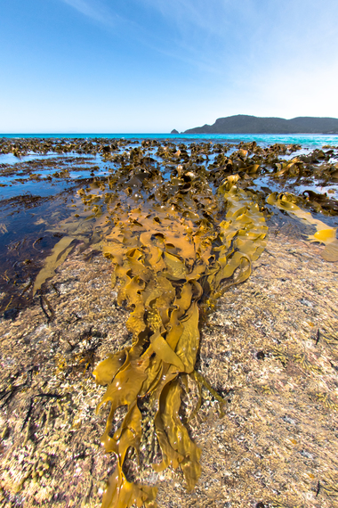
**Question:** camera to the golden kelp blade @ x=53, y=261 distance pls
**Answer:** 115.5 centimeters

